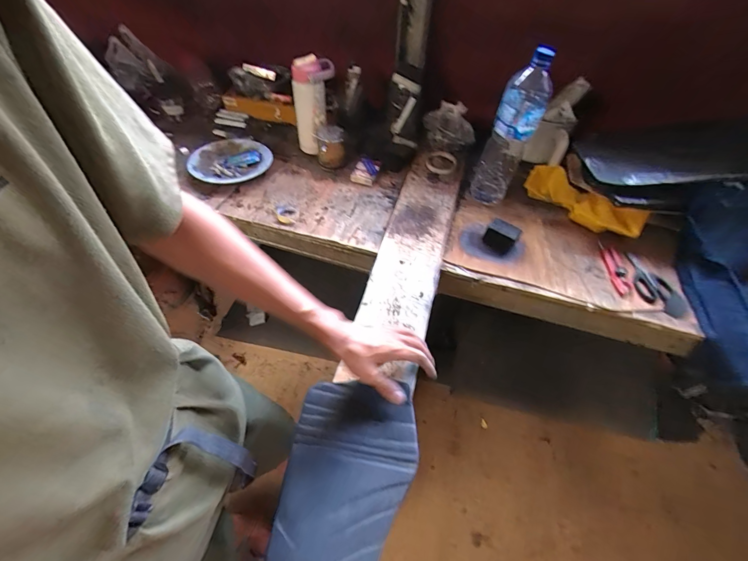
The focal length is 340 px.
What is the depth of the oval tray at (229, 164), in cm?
85.7
